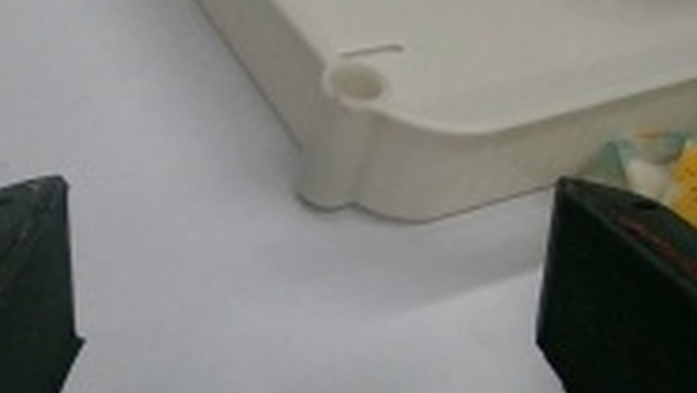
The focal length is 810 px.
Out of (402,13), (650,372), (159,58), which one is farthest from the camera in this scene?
(402,13)

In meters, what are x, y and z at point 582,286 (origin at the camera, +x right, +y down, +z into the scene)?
(0.026, 0.010, 0.098)

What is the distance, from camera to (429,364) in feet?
0.618

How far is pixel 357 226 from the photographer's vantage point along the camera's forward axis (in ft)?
0.699

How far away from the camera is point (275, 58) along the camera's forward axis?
221 mm

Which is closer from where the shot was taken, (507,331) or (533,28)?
(507,331)

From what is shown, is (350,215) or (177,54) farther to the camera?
(177,54)

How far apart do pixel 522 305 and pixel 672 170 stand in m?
0.053

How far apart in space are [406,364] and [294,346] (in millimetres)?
26

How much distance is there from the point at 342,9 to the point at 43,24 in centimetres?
10.0

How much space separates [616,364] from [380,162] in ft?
0.372

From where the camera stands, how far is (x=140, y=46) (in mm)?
242

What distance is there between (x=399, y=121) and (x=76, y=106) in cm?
9.2

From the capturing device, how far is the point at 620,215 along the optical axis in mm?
96

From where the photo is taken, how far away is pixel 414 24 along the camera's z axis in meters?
0.282

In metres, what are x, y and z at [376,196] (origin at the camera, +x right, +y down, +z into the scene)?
(0.006, 0.000, 0.209)

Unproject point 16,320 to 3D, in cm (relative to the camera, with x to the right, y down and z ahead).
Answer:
(-3.2, 1.2, 7.6)

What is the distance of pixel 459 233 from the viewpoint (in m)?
0.220

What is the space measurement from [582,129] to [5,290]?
0.175m

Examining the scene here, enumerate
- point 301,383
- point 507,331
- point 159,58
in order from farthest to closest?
point 159,58
point 507,331
point 301,383

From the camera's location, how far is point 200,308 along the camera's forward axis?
0.183 meters

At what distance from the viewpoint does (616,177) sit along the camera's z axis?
0.229 m

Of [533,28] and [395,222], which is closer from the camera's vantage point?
[395,222]
